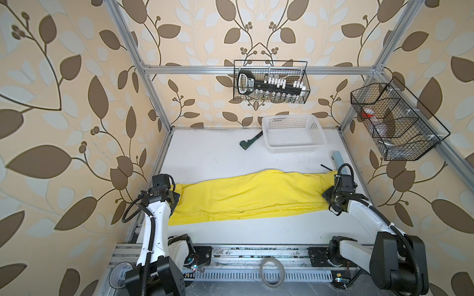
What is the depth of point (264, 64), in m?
0.926
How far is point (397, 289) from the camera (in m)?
0.407
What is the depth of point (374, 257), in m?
0.451
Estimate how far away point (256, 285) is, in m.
0.698
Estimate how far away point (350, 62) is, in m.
0.924
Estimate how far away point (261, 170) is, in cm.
100.8
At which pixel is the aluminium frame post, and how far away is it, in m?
(413, 6), 0.719 m
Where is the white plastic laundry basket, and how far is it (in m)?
(292, 133), 1.207 m
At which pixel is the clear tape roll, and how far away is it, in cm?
(282, 271), 68.6 cm
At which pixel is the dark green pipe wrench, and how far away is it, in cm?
(245, 144), 112.8 cm
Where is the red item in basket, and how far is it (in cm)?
(364, 114), 83.7 cm
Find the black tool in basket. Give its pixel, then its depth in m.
(247, 83), 0.866 m
